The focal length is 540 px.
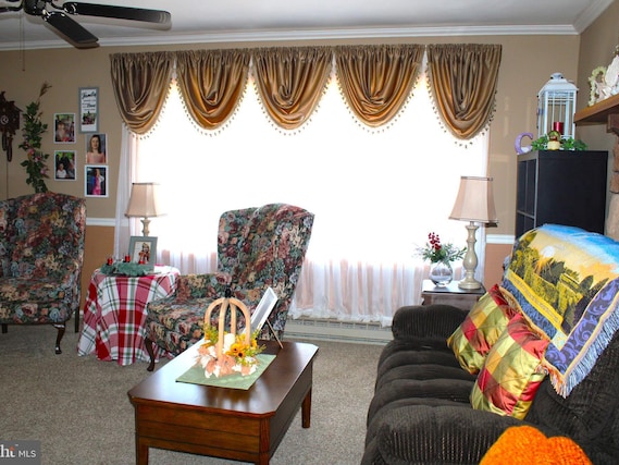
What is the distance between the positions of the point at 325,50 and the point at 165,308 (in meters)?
2.32

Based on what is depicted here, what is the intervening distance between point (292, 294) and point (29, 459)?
1632mm

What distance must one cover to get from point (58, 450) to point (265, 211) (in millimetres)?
1941

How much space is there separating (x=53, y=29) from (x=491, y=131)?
3.62 meters

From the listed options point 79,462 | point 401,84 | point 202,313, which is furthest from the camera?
point 401,84

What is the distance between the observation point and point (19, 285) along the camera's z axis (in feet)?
13.0

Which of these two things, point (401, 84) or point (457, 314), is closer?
point (457, 314)

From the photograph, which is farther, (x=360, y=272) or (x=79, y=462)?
(x=360, y=272)

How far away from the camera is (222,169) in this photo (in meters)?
4.58

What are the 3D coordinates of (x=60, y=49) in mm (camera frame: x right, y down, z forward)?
(-2249, -1651, 4918)

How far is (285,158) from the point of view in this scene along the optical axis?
14.6ft

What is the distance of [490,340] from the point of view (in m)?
2.29

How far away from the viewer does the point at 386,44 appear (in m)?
4.27

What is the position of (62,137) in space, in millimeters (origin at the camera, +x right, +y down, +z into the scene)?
(-2253, -864, 4969)

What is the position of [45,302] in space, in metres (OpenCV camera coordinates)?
(-1.88, 0.50, 3.88)

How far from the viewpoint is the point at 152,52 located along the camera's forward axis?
4.60 meters

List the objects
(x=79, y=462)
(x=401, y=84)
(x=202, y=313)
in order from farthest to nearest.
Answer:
(x=401, y=84) → (x=202, y=313) → (x=79, y=462)

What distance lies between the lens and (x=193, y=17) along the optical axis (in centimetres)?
412

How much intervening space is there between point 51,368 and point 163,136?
2.07m

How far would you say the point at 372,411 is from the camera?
83.4 inches

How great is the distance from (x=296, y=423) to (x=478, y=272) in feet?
6.74

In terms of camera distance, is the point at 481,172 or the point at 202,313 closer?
the point at 202,313

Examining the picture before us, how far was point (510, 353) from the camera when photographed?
1874 mm
